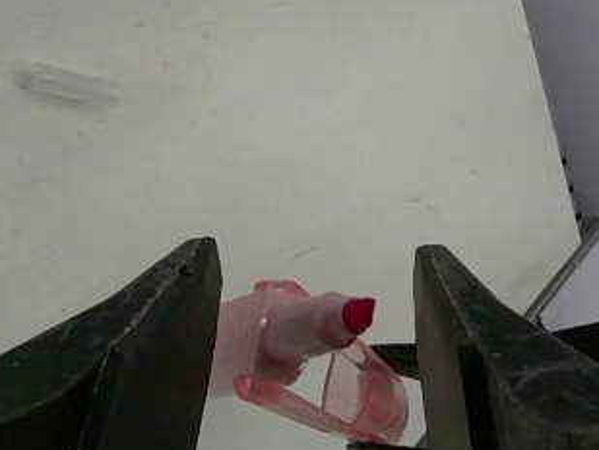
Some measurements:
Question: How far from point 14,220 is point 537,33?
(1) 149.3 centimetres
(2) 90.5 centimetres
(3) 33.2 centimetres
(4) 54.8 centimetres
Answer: 4

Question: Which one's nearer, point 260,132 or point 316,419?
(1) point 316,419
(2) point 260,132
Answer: 1

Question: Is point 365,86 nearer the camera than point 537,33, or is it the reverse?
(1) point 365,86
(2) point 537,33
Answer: 1

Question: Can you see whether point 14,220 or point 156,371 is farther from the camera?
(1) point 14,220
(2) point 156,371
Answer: 1

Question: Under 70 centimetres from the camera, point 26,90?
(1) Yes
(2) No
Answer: 1

